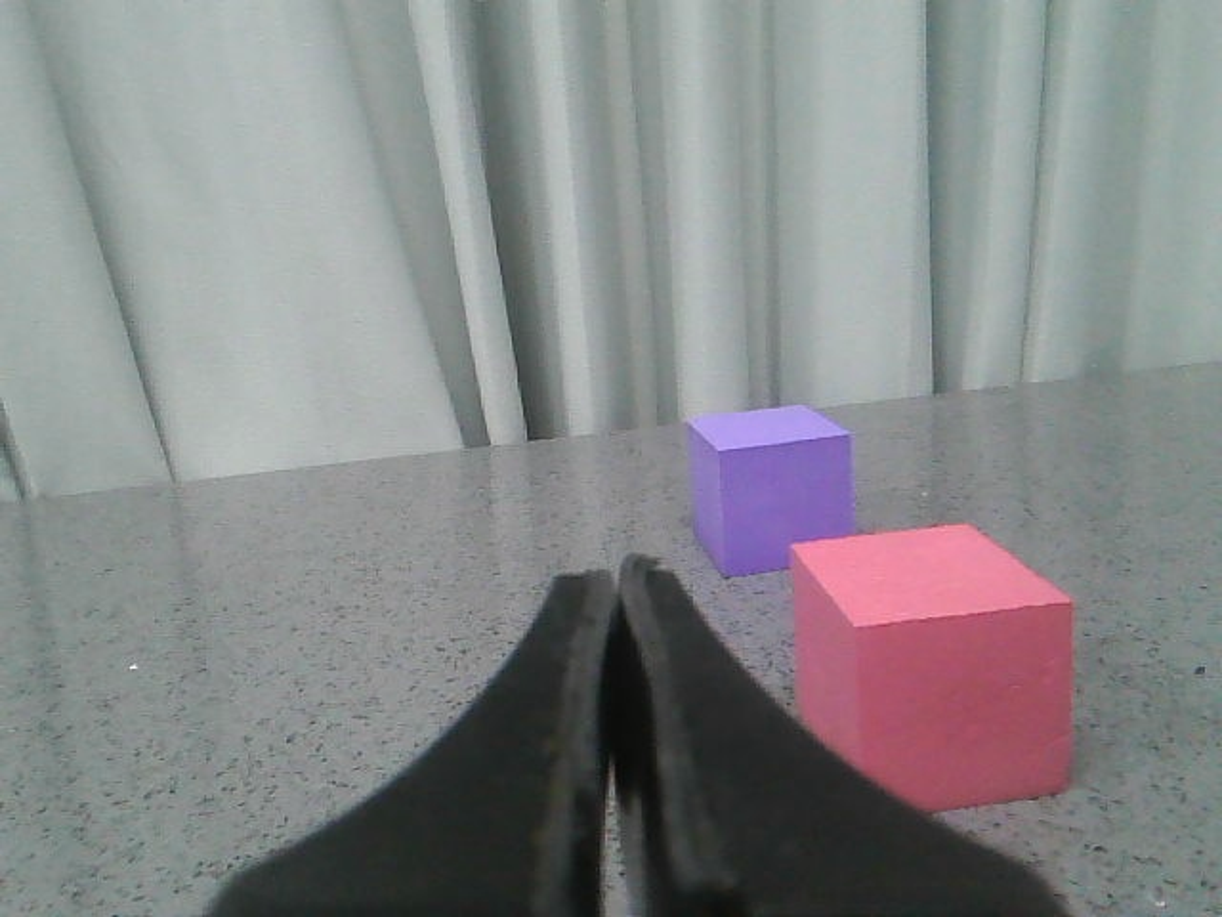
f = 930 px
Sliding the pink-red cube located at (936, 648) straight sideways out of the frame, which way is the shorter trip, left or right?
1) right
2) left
1) right
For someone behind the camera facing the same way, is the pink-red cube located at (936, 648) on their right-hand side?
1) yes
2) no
1) yes
